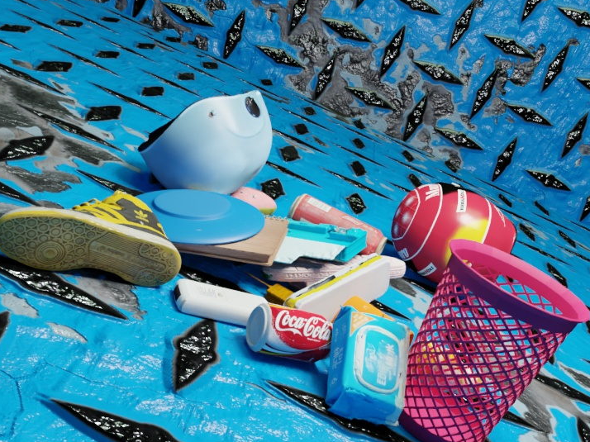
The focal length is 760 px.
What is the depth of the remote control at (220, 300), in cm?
101.4
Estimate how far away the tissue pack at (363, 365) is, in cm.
93.7
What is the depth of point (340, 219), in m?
1.271
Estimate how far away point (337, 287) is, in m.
1.062
